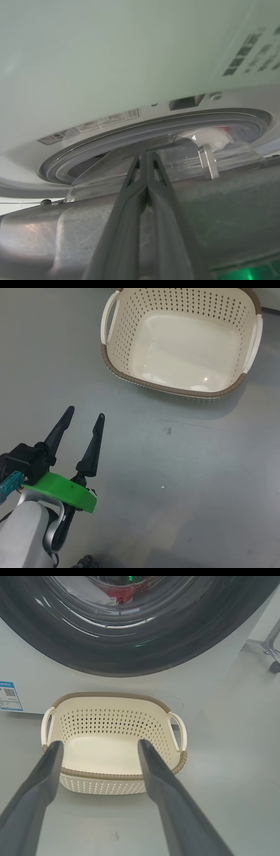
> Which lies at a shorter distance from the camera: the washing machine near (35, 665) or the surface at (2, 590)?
surface at (2, 590)
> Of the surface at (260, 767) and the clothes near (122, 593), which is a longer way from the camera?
surface at (260, 767)
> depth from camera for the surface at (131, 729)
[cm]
45.4
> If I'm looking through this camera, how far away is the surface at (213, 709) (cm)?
64.4
